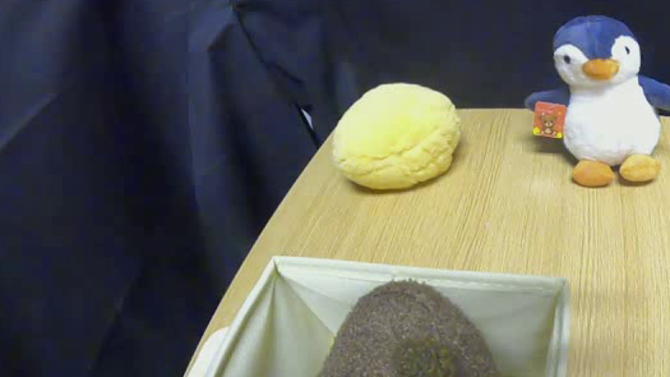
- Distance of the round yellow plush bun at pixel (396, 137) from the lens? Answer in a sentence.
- I'd say 48.9 centimetres.
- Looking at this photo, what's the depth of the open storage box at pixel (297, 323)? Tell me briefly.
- Around 28.5 centimetres.
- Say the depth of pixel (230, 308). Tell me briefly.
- 52.8 centimetres or so.
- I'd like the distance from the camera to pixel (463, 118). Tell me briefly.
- About 64.1 centimetres.
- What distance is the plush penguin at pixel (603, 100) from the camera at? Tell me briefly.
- Approximately 39.2 centimetres.
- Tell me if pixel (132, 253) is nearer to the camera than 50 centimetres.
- no
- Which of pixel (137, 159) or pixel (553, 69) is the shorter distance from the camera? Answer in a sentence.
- Pixel (553, 69) is the nearer one.
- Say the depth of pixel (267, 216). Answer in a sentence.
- I'd estimate 105.5 centimetres.
